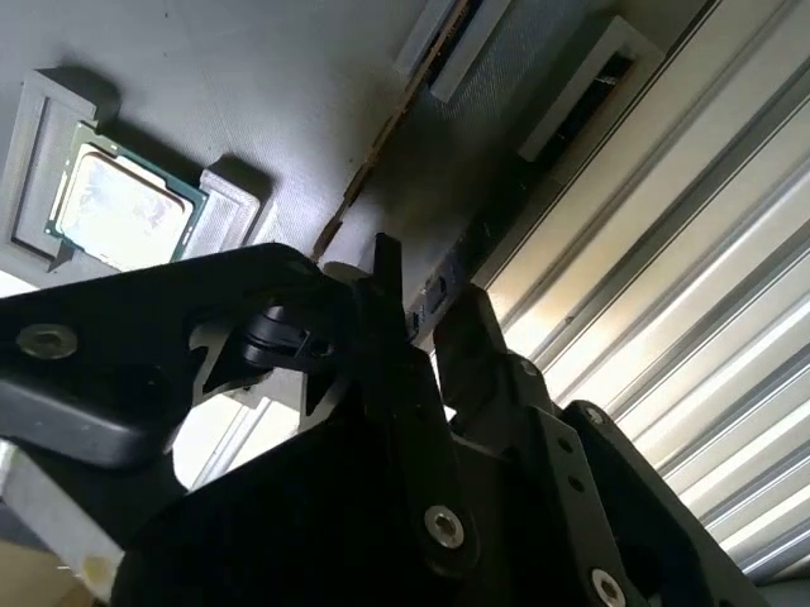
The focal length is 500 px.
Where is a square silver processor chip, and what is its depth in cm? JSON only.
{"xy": [119, 214], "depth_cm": 14.1}
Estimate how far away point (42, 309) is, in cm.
7.0
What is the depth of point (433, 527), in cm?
6.2
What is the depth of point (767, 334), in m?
0.180
